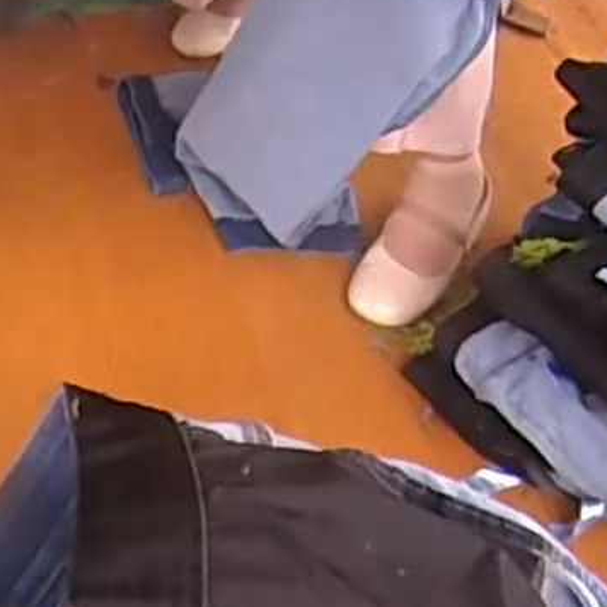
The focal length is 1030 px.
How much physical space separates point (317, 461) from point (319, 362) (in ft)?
2.236

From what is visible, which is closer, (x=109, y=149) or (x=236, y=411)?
(x=236, y=411)

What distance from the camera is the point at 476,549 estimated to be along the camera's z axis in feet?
1.329

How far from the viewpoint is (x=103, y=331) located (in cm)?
109.0

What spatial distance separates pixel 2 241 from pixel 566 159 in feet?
1.993

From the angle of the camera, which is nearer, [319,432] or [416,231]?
[319,432]

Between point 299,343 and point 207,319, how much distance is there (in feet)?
0.339

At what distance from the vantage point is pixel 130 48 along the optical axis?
132.7 centimetres

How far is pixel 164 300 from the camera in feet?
3.675

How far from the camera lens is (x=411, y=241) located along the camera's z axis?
114.2 centimetres

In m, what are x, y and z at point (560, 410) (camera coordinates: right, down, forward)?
(0.231, 0.095, 0.962)

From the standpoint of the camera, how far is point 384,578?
1.244 ft

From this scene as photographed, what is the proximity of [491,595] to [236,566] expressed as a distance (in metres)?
0.102

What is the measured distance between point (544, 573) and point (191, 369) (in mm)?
681

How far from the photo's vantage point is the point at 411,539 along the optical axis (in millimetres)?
395

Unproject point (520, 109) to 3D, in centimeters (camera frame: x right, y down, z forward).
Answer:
(29.4, -26.3, 139.9)

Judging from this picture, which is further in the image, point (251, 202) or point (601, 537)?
point (251, 202)

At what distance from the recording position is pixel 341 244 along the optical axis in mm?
1184

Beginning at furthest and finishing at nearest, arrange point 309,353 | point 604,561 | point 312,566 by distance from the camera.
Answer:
point 309,353, point 604,561, point 312,566

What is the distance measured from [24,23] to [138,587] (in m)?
1.143

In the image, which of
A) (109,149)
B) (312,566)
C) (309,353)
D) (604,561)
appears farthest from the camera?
(109,149)

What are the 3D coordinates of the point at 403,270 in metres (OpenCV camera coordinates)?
(0.108, -0.037, 1.139)

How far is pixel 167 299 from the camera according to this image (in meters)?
1.123
